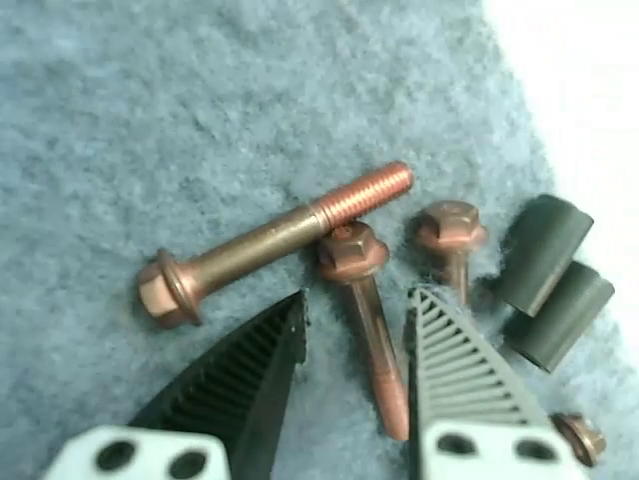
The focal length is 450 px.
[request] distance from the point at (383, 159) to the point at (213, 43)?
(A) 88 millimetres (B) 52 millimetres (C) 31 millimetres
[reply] (B)
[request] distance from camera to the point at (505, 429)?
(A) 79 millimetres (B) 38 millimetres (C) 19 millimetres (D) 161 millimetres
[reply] (A)
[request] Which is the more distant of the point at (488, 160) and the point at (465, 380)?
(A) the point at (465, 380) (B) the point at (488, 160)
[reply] (B)
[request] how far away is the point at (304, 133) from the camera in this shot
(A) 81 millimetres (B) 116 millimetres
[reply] (B)
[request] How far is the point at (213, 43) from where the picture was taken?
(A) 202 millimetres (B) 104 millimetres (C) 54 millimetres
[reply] (B)
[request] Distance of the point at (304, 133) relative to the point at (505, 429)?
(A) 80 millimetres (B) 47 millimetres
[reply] (A)
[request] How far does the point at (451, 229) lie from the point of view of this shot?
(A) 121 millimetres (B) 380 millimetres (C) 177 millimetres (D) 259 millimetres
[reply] (A)
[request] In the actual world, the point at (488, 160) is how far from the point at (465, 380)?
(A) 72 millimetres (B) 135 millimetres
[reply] (A)
